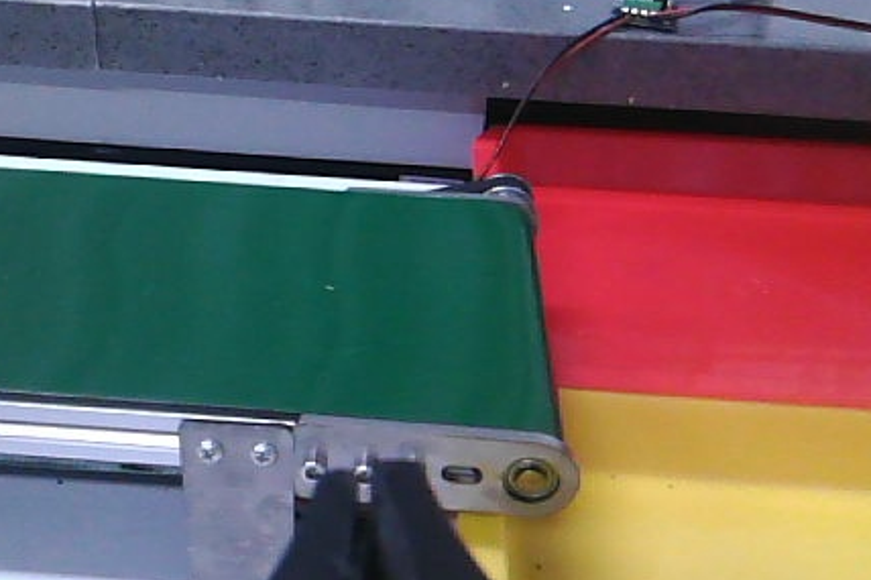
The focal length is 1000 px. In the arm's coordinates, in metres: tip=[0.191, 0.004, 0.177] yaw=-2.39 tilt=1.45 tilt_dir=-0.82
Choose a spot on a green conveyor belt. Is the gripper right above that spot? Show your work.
Green conveyor belt: at (359, 304)
Going straight down, the gripper lands: below the picture
Offset right in the picture ~ -0.004 m
Offset up in the picture ~ 0.211 m
Picture right, in the arm's axes = (cos(yaw), sin(yaw)) = (cos(-2.39), sin(-2.39)) = (-0.731, -0.683)
Picture up, in the arm's axes = (-sin(yaw), cos(yaw)) = (0.683, -0.731)
Move = offset right * picture right + offset up * picture up = -0.004 * (-0.731, -0.683) + 0.211 * (0.683, -0.731) = (0.147, -0.152) m
Goal = tip + move = (0.191, 0.004) + (0.147, -0.152) = (0.338, -0.148) m
Length of the move = sqrt(0.147**2 + (-0.152)**2) = 0.211 m
Lined up (within 0.02 m)? 0.211 >= 0.02, so no
